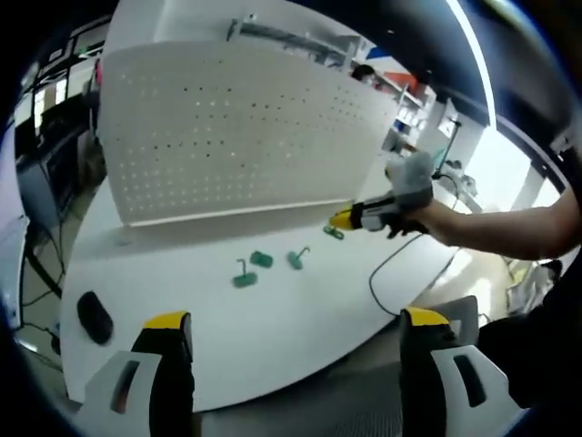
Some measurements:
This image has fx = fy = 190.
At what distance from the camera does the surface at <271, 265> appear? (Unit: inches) 14.5 inches.
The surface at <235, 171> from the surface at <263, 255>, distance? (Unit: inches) 7.2 inches.
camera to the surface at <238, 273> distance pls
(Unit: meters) 0.336 meters.
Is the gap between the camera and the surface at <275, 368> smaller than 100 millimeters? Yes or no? No.
